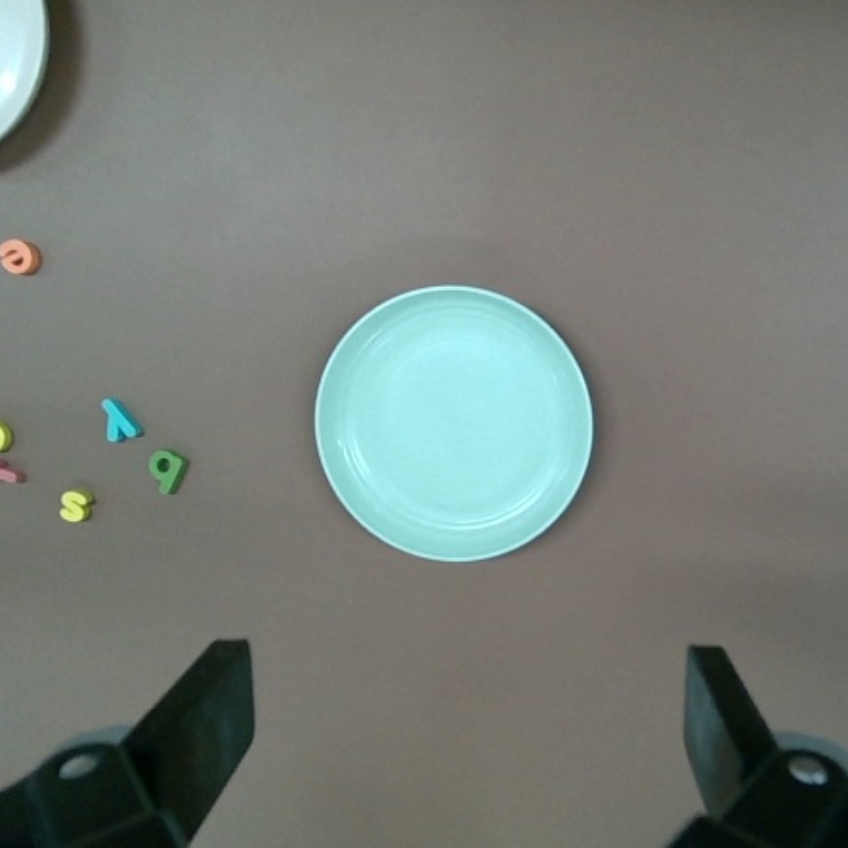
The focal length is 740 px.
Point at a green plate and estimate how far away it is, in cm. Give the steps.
Position in the image: (453, 421)
Edges: (314, 424), (593, 424)
Span in the image = 593 - 314 = 279 px
Real span ≈ 20.1 cm
Distance from the camera = focal length × real span / span in the image = 740 × 20.1 / 279 = 53.3 cm
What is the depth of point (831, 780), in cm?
10.1
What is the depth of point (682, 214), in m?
0.522
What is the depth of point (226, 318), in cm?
55.6
